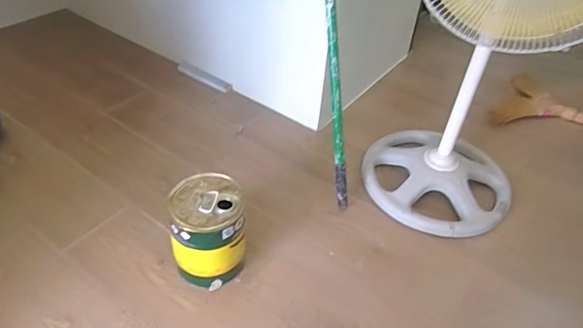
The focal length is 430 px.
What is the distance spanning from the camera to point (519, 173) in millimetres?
1365

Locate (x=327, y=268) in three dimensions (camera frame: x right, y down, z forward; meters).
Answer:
(0.086, 0.252, 1.035)

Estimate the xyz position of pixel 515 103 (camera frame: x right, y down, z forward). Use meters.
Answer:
(0.822, -0.223, 1.573)

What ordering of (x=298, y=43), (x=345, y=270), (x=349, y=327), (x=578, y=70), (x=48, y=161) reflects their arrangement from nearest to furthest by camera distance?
(x=349, y=327) → (x=345, y=270) → (x=48, y=161) → (x=298, y=43) → (x=578, y=70)

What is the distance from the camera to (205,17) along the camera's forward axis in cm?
148.8

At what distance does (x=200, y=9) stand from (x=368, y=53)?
0.60 metres

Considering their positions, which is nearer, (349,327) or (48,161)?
(349,327)

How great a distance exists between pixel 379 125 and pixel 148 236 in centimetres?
86.5

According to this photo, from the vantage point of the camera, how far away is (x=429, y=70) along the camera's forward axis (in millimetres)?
1821

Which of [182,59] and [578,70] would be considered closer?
[182,59]

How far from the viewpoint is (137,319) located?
35.86 inches

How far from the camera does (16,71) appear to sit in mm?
1617

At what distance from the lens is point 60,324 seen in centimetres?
89.1

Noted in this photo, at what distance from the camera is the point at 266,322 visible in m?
0.92

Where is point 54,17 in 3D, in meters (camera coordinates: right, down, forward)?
(-1.113, -0.688, 2.017)

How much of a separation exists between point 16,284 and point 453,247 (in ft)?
3.44

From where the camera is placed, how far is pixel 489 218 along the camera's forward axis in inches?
45.20

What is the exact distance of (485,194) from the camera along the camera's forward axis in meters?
1.27

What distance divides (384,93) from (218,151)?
800 mm

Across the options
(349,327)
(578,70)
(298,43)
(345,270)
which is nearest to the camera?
(349,327)

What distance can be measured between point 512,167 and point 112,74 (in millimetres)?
1479

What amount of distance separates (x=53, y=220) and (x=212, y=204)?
19.66 inches

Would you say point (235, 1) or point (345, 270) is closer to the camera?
point (345, 270)
